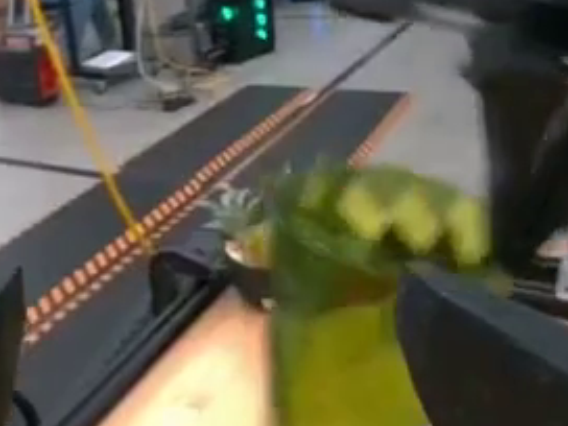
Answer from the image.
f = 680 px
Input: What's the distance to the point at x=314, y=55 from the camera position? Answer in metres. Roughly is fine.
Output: 4.72 metres
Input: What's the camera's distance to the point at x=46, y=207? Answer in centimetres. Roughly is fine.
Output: 278 centimetres
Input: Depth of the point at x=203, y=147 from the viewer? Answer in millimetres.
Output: 3310 millimetres
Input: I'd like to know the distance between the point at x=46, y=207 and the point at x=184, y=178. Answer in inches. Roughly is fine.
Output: 24 inches
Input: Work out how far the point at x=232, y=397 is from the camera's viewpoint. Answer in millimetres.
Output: 536 millimetres
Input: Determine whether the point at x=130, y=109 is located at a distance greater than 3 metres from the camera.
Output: yep
